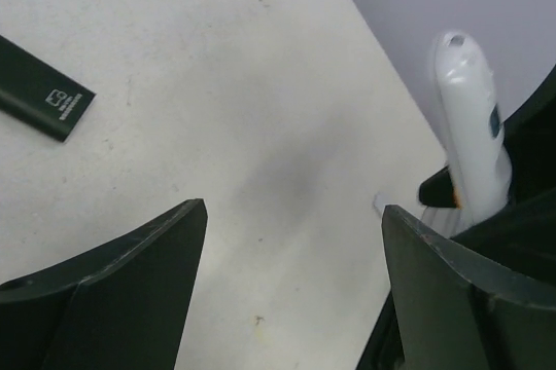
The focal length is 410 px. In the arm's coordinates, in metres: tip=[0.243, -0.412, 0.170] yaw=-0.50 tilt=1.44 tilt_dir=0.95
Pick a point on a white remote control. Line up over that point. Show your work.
White remote control: at (471, 126)
Going straight down, the gripper lands at: (130, 278)
Offset right in the picture: about 0.049 m
Offset up in the picture: about 0.036 m
Picture right, in the arm's axes = (cos(yaw), sin(yaw)) = (cos(-0.50), sin(-0.50)) = (0.878, -0.479)
Picture up, in the arm's axes = (-sin(yaw), cos(yaw)) = (0.479, 0.878)
Move = offset right * picture right + offset up * picture up = 0.049 * (0.878, -0.479) + 0.036 * (0.479, 0.878) = (0.060, 0.008) m
New position = tip + move = (0.243, -0.412) + (0.060, 0.008) = (0.303, -0.404) m
Distance to move = sqrt(0.060^2 + 0.008^2) = 0.061 m
Already lined up (within 0.02 m)? 0.061 >= 0.02, so no
